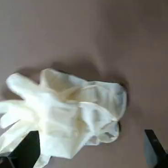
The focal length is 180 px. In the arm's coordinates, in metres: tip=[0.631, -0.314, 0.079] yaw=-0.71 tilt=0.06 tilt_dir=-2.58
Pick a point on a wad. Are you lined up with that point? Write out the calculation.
Wad: at (61, 115)
Spot straight below the gripper: (95, 113)
Gap right in the image ≈ -0.036 m
Gap up in the image ≈ 0.001 m
Image right, in the arm's axes = (cos(yaw), sin(yaw)) = (cos(-0.71), sin(-0.71)) = (0.758, -0.652)
Image up, in the arm's axes = (-sin(yaw), cos(yaw)) = (0.652, 0.758)
Move = gap right * image right + gap up * image up = -0.036 * (0.758, -0.652) + 0.001 * (0.652, 0.758) = (-0.027, 0.024) m
Goal = tip + move = (0.631, -0.314) + (-0.027, 0.024) = (0.604, -0.290) m
Length of the move = sqrt((-0.027)^2 + 0.024^2) = 0.036 m
Lined up (within 0.02 m)? 0.036 >= 0.02, so no
